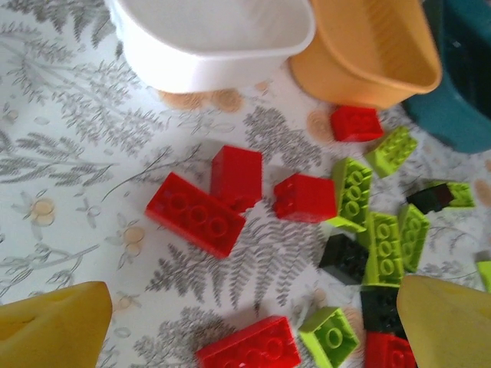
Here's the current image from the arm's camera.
Q: Hey, can you tell me if the red oblong lego at [179, 206] is narrower than 1 centimeter? Return a boolean.
A: False
Q: Answer right or left: where is the lime square lego at [327, 336] relative to the red oblong lego at [179, 206] in the photo?
A: Right.
Q: Considering only the image's vertical axis, to reach the red oblong lego at [179, 206], which way does the lime square lego at [327, 336] need to move?
A: Up.
